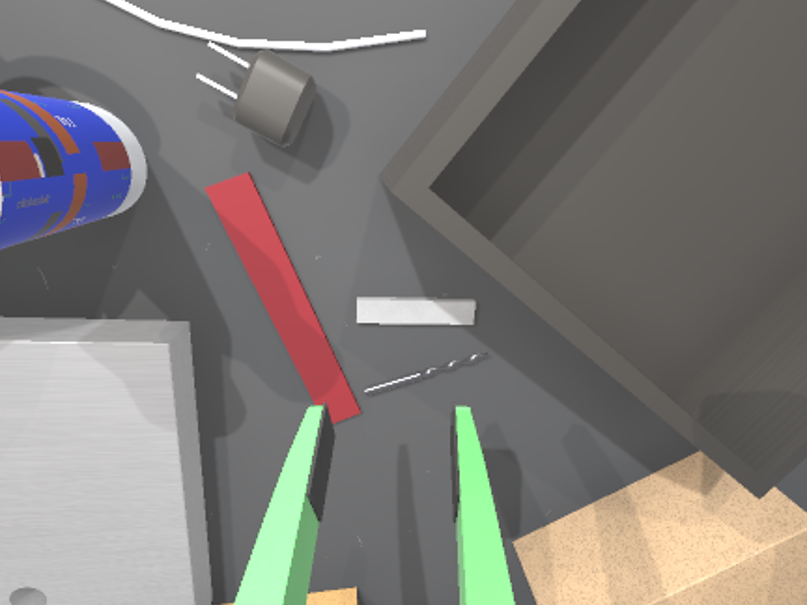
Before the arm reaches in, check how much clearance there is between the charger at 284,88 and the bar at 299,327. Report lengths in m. 0.02 m
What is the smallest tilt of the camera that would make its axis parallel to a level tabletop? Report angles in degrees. 70°
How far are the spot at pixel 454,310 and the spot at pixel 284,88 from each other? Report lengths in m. 0.13 m
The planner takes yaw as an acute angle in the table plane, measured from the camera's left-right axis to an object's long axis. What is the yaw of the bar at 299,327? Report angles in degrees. 70°
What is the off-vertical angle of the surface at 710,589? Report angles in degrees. 90°
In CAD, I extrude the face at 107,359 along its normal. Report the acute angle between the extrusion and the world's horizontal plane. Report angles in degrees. 90°
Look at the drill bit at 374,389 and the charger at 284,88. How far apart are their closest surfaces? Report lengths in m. 0.13 m
